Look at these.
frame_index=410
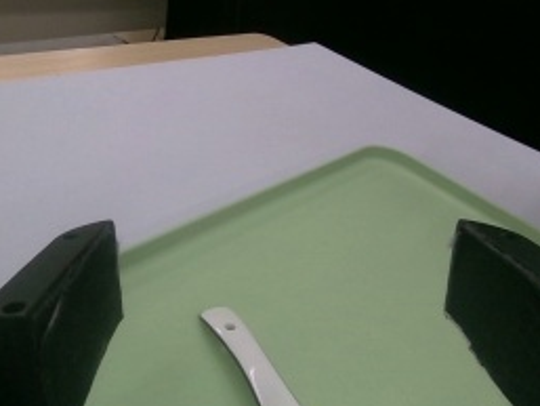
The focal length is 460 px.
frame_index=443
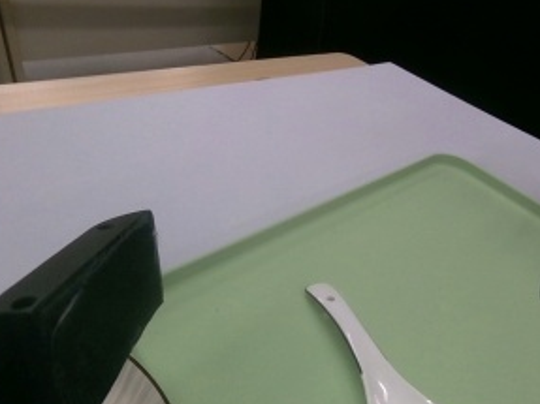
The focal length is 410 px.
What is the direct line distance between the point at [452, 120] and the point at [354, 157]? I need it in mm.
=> Approx. 215 mm
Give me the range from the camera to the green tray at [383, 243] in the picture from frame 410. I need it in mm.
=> Approx. 318 mm
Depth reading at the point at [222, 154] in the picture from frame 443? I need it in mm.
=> Approx. 368 mm
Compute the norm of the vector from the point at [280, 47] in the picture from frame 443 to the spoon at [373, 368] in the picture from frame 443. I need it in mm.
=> Approx. 1415 mm
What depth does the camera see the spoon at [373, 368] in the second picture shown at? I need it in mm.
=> Approx. 210 mm
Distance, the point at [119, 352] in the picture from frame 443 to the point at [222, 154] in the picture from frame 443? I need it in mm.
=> Approx. 299 mm
